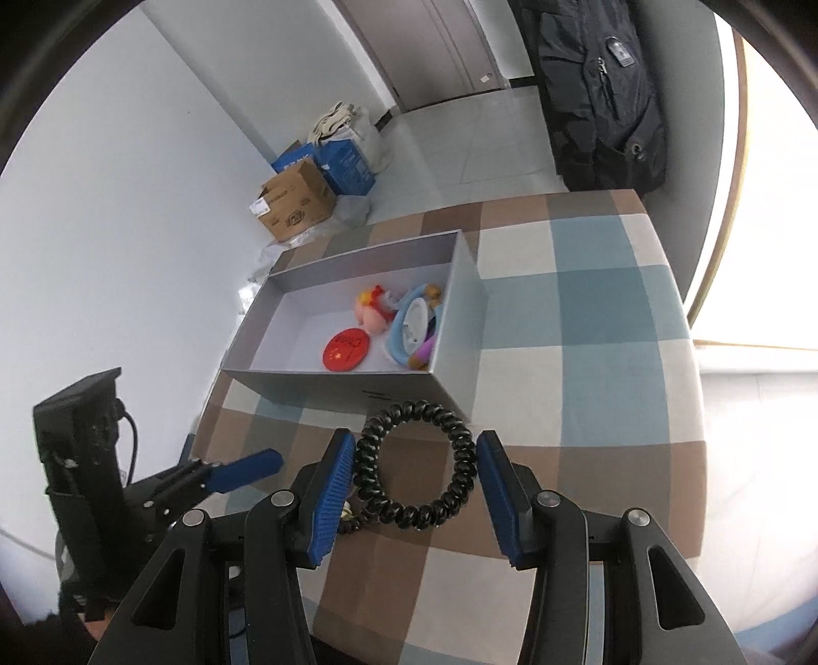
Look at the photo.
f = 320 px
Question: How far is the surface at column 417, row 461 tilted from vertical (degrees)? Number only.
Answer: 90

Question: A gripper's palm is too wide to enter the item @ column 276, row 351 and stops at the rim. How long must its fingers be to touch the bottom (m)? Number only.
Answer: 0.060

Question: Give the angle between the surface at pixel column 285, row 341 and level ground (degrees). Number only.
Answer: 86

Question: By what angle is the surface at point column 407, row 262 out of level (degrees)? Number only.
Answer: 89

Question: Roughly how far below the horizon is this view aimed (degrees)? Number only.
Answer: 47

